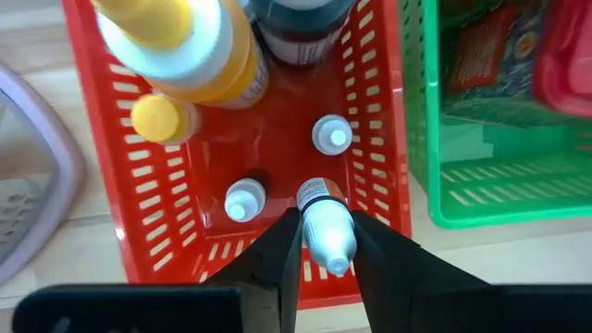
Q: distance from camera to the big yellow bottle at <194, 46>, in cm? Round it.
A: Roughly 7 centimeters
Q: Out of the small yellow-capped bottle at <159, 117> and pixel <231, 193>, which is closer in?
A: The small yellow-capped bottle at <159, 117>
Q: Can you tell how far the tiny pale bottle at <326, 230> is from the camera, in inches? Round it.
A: Roughly 3 inches
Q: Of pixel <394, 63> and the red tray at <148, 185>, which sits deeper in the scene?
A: The red tray at <148, 185>
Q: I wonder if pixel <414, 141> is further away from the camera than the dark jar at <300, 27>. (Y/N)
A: Y
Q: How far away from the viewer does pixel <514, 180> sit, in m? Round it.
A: Roughly 0.15 meters
